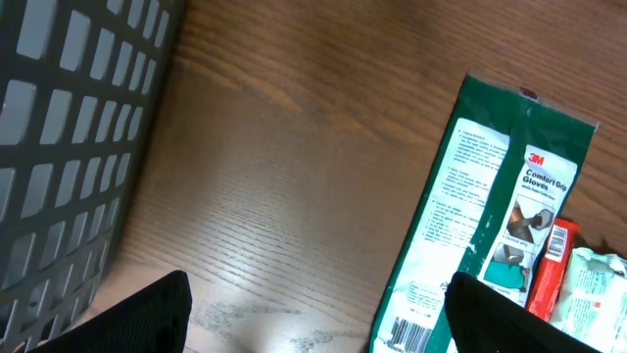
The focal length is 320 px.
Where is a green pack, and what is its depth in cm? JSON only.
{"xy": [512, 151], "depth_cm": 29.1}
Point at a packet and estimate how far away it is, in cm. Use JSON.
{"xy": [564, 230], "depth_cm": 30.4}
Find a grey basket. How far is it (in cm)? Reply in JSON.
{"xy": [85, 47], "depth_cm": 15.2}
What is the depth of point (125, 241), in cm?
29.6
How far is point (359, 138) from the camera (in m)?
0.296
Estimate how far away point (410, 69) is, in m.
0.292
